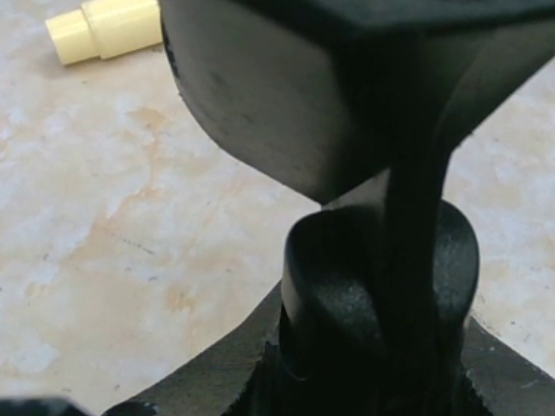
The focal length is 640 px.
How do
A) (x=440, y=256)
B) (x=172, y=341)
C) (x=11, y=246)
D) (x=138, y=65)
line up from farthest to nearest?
1. (x=138, y=65)
2. (x=11, y=246)
3. (x=172, y=341)
4. (x=440, y=256)

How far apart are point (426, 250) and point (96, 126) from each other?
286 mm

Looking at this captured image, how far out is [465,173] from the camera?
0.30m

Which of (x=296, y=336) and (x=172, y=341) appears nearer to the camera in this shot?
(x=296, y=336)

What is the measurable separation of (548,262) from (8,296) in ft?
0.73

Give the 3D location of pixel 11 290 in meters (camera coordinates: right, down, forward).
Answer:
(-0.105, 0.033, 0.270)

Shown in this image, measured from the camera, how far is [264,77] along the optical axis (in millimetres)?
59

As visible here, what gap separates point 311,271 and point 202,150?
0.24m

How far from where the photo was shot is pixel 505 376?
88 mm

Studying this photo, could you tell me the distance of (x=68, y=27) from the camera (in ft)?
1.14

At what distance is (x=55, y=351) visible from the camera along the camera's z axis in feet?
0.82

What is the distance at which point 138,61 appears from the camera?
36.7 cm

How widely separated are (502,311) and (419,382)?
181mm

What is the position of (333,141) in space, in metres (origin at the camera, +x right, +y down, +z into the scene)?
(0.006, -0.007, 0.065)

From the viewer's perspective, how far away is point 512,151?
312 millimetres

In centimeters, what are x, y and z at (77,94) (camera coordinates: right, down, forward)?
(-10.3, -6.0, 35.0)

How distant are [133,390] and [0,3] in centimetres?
27.8

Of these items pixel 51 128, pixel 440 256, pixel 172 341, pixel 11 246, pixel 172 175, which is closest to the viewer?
pixel 440 256

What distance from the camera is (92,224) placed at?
0.29 meters

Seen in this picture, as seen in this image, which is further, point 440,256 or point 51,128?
point 51,128

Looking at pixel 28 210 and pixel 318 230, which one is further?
pixel 28 210

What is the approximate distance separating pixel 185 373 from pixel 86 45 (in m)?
0.29

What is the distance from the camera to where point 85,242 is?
0.935ft
